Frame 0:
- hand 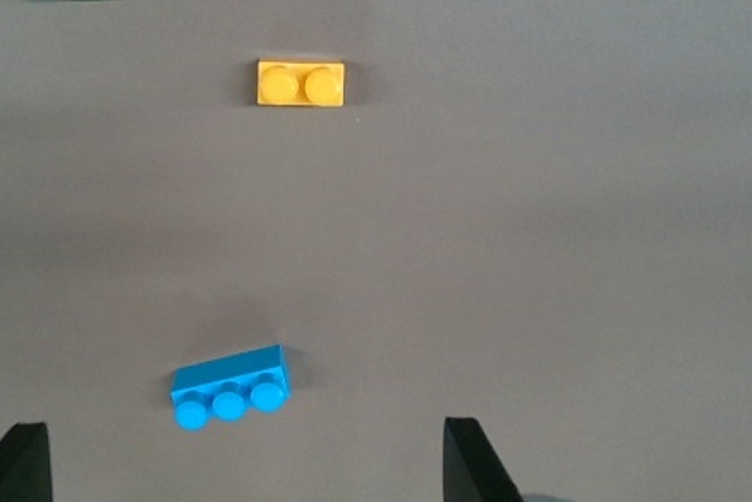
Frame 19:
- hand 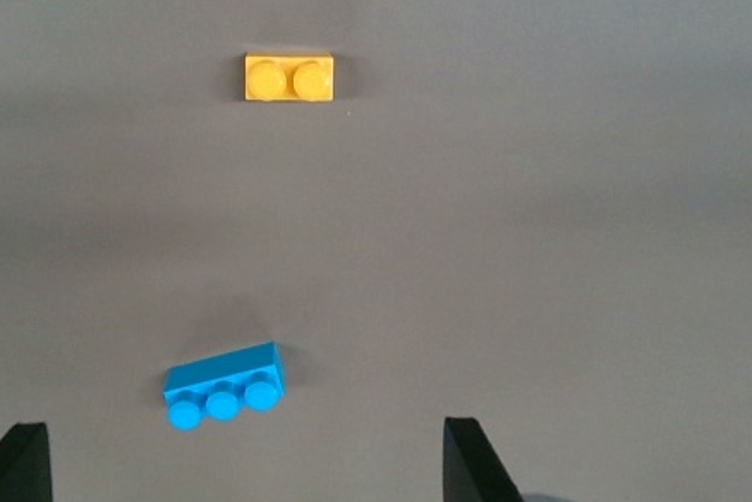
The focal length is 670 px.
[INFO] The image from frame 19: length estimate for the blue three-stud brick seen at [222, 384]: 10.0 cm
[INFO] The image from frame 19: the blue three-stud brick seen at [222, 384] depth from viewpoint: 54.0 cm
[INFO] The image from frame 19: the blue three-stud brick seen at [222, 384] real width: 5.4 cm
